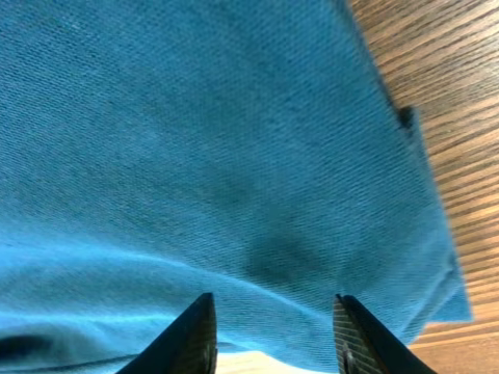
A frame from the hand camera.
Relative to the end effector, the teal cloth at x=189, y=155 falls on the left.
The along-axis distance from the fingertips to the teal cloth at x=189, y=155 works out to 31 mm.
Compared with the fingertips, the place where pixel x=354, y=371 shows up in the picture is lower.
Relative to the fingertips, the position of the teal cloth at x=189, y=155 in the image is higher.
